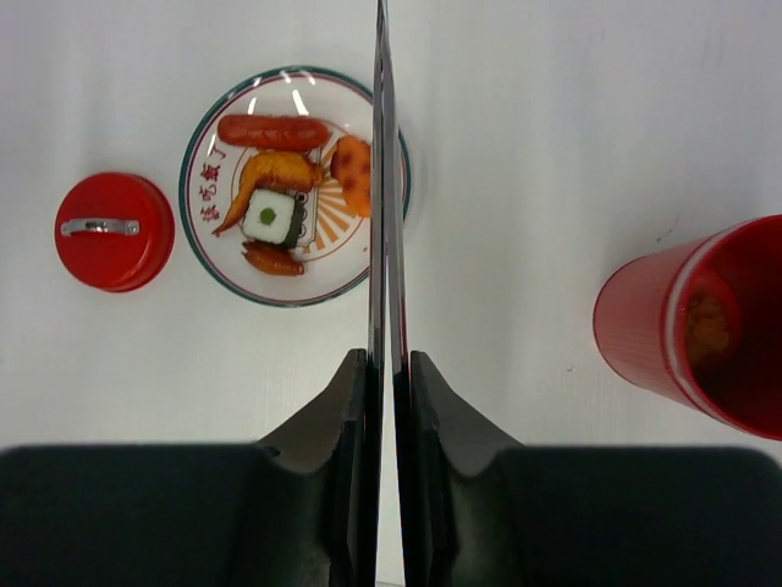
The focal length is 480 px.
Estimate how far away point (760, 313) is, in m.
0.328
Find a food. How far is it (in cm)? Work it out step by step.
Pixel: (277, 133)
Opposite edges: (217, 130), (330, 135)
Span in pixels = sqrt((330 - 217)**2 + (135 - 130)**2) = 113 px
Real span ~ 9.5 cm
Depth = focal length * real span / span in pixels = 480 * 9.5 / 113 = 40.4 cm
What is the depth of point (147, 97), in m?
0.438
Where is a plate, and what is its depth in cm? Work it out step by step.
Pixel: (332, 247)
Opposite edges: (272, 305), (278, 69)
Span in pixels = sqrt((278 - 272)**2 + (305 - 69)**2) = 236 px
Real span ~ 19.7 cm
Depth = focal length * real span / span in pixels = 480 * 19.7 / 236 = 40.1 cm
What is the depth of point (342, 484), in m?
0.067
